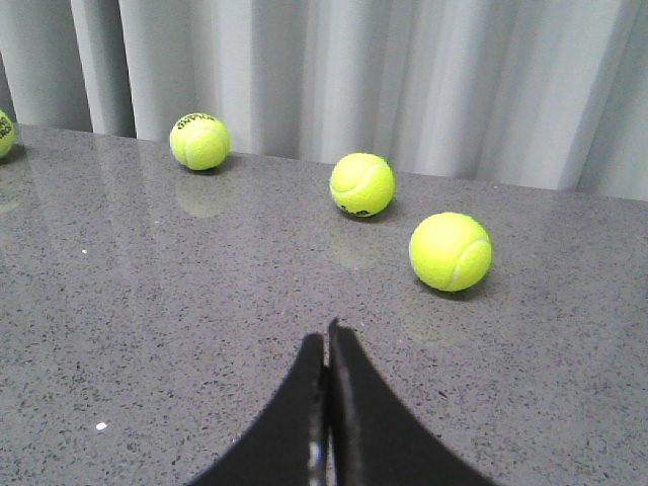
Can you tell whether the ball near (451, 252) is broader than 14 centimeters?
no

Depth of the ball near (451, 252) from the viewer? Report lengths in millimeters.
about 394 millimeters

